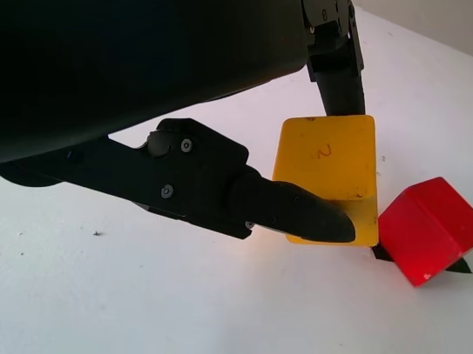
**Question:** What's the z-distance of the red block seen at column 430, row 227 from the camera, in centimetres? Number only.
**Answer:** 20.7

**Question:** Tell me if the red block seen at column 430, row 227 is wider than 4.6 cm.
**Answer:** Yes

